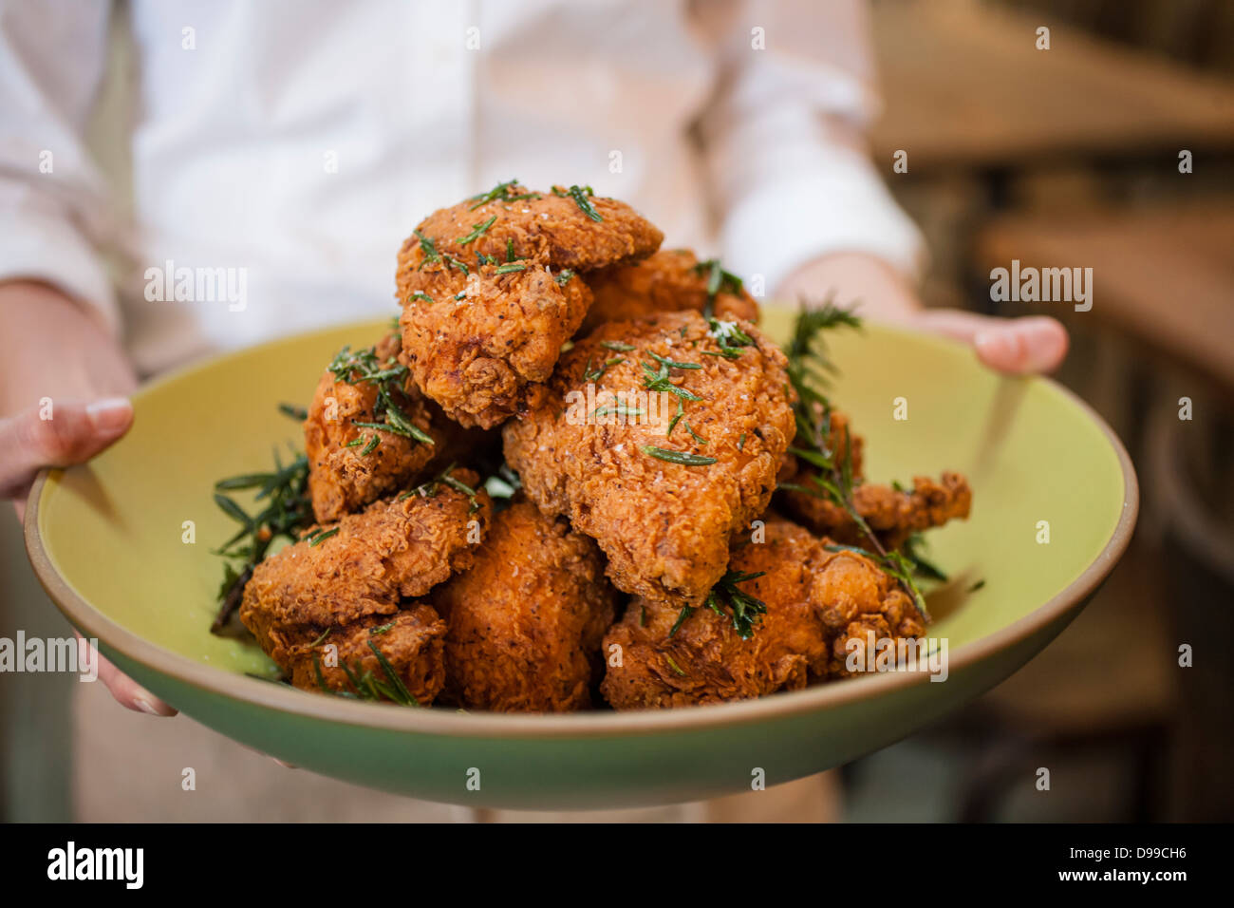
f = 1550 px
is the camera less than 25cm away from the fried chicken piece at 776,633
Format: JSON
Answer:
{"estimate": false}
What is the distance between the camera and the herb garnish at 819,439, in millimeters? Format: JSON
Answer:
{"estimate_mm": 491}
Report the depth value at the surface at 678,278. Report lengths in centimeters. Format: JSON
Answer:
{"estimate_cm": 50.5}
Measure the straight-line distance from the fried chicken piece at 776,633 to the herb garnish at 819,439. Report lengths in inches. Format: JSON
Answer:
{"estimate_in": 2.9}
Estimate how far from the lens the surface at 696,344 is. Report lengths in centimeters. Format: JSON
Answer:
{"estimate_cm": 46.2}
